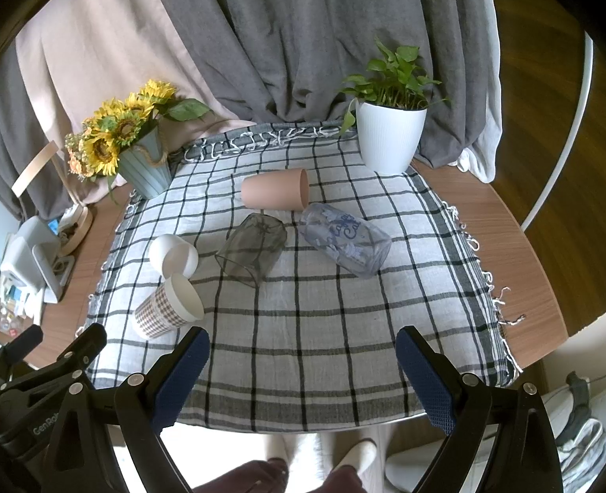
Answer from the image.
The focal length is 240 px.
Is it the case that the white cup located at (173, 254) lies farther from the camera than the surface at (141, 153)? nope
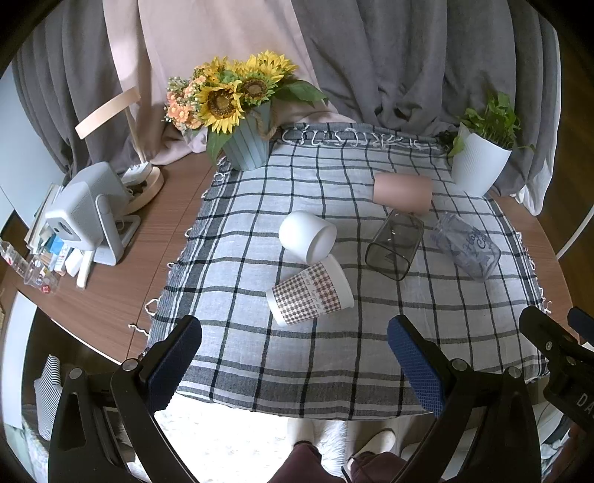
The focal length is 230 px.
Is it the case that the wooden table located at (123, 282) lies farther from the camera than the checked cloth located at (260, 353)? yep
